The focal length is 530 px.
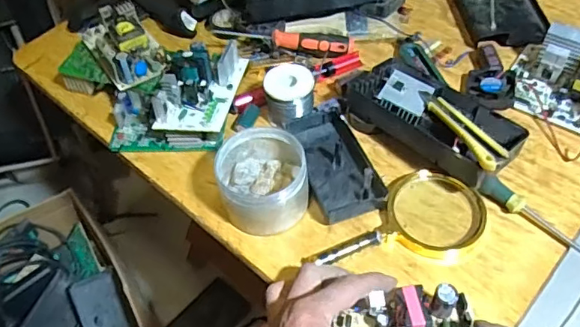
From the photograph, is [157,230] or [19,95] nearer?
[19,95]

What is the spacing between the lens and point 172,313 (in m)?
1.018

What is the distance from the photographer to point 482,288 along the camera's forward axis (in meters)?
0.452

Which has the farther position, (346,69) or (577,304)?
(577,304)

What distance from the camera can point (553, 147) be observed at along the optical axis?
53.7 cm

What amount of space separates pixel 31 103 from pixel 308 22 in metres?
0.531

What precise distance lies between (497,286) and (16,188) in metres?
1.104

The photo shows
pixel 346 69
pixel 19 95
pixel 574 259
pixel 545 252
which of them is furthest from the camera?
pixel 574 259

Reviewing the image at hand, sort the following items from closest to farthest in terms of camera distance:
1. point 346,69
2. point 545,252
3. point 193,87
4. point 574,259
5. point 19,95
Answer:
point 545,252
point 193,87
point 346,69
point 19,95
point 574,259

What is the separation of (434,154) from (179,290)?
27.26 inches

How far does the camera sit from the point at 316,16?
64.9cm

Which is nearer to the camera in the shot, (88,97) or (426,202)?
(426,202)

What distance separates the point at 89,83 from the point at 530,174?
0.492 m

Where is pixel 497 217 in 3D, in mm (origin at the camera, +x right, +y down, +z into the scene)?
(195, 51, 495)

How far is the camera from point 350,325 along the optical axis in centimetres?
43.3

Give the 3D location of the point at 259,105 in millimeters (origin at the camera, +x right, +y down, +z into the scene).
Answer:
(-34, -64, 585)

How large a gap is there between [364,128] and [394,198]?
94 mm

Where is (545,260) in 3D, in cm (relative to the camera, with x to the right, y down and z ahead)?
(22.5, 8.5, 46.5)

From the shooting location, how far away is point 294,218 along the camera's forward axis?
19.42 inches

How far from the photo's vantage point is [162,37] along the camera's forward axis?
2.250 ft

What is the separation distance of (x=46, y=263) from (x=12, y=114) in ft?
0.883

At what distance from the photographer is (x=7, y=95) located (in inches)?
35.41

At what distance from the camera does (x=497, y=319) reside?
434 mm
